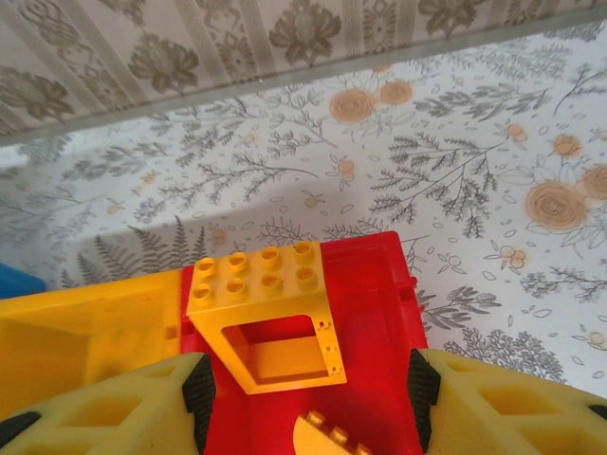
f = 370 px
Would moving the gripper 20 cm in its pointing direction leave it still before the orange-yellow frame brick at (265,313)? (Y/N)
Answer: N
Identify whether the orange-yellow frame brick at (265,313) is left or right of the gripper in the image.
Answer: left
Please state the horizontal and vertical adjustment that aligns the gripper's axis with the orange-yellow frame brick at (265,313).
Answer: 1.9 cm to the left, then 3.5 cm down
